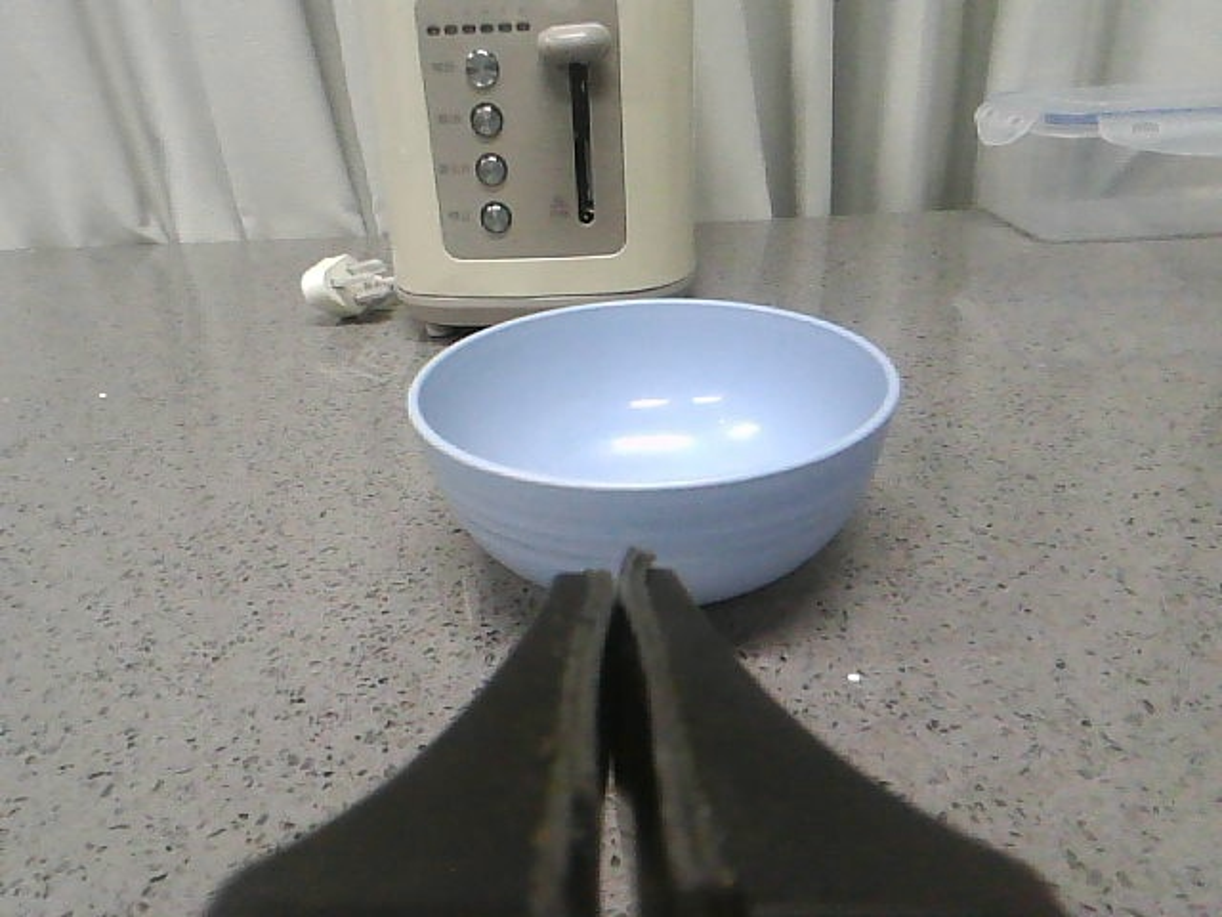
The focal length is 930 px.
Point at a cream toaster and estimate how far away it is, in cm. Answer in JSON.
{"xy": [539, 144], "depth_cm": 40.3}
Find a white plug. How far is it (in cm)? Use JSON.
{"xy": [346, 287], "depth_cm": 48.6}
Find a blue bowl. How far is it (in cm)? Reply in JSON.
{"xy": [653, 440], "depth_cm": 32.0}
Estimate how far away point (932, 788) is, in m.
0.196
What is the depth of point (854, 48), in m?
0.655
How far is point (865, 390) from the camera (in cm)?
26.7
